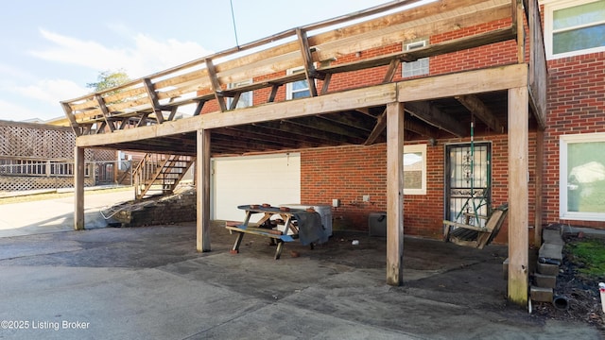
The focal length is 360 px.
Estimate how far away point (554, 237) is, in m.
5.906
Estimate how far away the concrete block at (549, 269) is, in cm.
402.3
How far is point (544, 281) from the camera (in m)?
3.822
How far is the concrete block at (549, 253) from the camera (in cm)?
466.0
